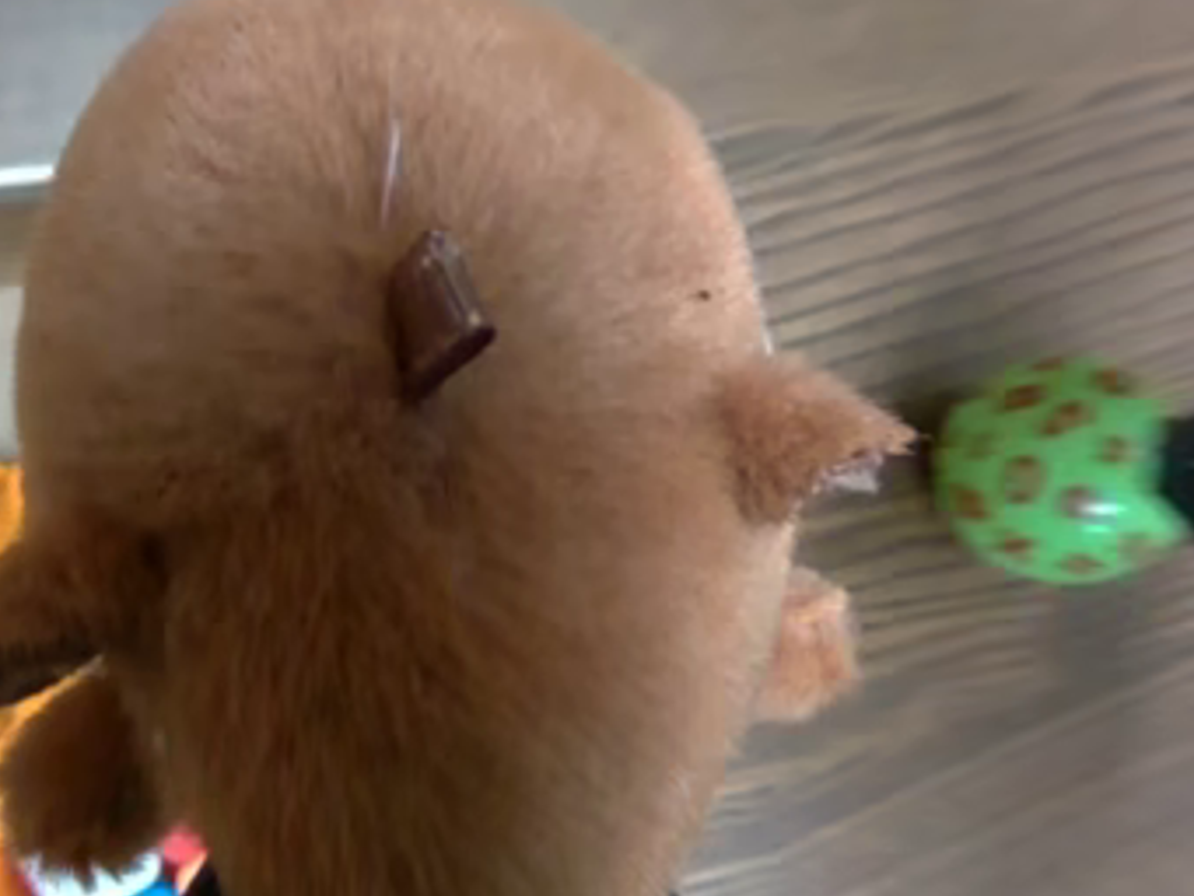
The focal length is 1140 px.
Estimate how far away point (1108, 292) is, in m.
0.383
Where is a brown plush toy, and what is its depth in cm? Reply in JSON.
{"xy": [432, 446], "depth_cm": 7.2}
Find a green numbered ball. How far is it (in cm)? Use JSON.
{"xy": [1048, 449], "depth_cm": 31.1}
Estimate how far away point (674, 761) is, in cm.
7.0
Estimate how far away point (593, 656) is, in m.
0.069
